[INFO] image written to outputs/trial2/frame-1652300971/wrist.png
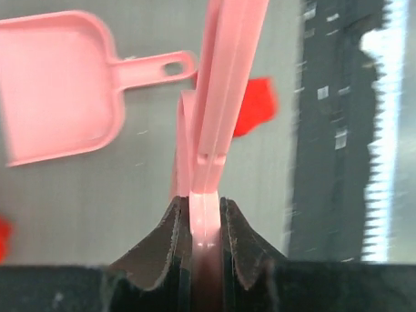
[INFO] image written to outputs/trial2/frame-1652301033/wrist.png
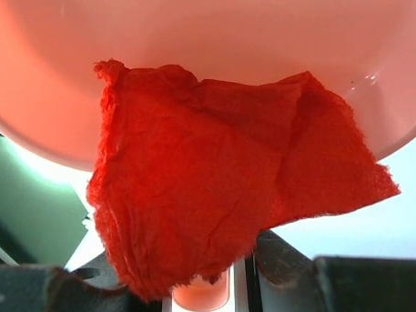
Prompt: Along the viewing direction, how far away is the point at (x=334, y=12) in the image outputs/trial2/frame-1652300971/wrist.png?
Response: 41.5 centimetres

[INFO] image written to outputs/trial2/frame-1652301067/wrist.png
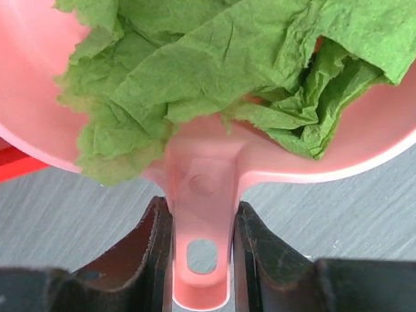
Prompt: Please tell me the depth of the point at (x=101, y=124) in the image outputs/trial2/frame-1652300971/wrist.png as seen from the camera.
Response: 38.1 centimetres

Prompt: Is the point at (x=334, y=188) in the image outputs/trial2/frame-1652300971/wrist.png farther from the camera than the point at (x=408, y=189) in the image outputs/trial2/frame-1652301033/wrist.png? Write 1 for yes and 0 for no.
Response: 0

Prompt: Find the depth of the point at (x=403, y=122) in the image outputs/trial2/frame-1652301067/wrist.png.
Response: 10.4 centimetres

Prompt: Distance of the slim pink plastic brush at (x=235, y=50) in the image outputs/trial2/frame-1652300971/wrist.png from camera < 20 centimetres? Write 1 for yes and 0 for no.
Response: 1

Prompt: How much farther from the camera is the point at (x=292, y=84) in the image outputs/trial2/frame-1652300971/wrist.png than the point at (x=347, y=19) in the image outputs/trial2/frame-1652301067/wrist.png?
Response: 33.2 centimetres

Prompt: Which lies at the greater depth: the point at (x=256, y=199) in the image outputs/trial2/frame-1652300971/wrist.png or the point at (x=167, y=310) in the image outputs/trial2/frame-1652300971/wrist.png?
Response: The point at (x=256, y=199) in the image outputs/trial2/frame-1652300971/wrist.png

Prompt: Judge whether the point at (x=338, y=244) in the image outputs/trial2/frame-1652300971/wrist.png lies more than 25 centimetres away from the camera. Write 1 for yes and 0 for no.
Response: 1

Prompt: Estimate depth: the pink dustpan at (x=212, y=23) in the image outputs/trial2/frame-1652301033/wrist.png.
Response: 11.6 centimetres

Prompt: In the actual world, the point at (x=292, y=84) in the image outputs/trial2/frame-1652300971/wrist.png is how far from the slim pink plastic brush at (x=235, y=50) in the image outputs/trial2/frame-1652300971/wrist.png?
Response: 35.6 centimetres

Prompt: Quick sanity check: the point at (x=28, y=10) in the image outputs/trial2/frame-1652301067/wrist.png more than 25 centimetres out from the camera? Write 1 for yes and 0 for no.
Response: 0

